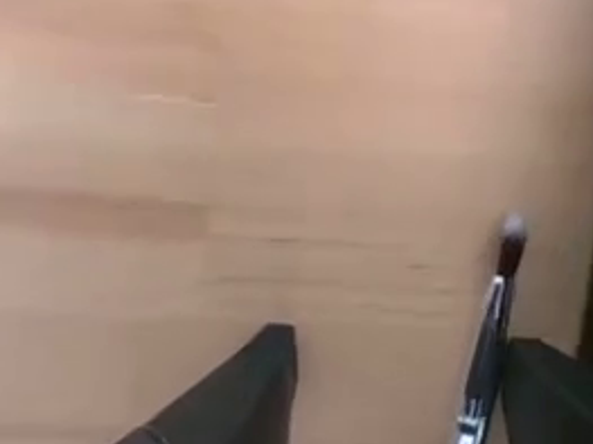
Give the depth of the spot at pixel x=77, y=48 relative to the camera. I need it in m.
It's about 0.09 m away.
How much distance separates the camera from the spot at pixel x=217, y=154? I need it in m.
Maybe 0.09 m.
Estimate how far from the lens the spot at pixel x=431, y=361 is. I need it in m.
Its depth is about 0.10 m.
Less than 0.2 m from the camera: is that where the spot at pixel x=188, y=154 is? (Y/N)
Y.
